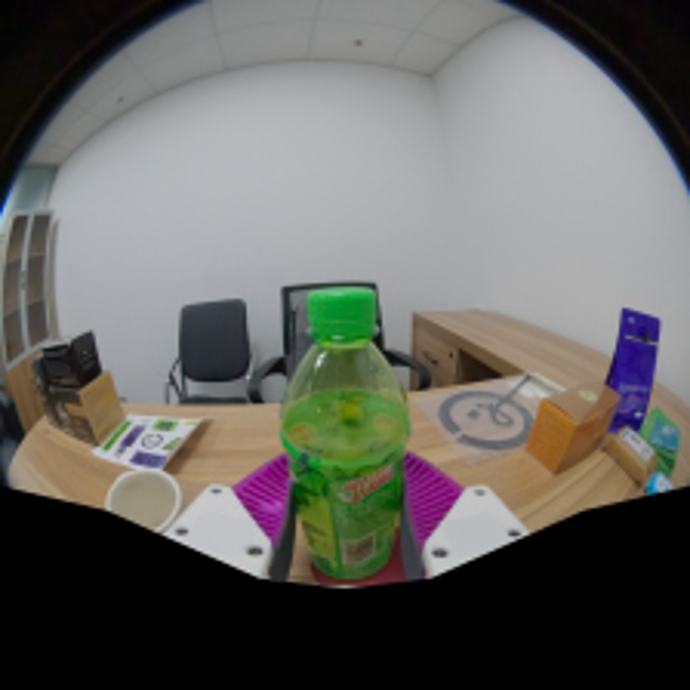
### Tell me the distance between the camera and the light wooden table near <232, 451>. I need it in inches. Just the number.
11.9

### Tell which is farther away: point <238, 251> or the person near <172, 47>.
can't see any person

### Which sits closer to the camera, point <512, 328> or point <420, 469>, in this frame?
point <420, 469>

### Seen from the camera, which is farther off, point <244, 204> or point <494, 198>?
point <244, 204>

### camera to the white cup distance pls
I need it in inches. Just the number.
5.5

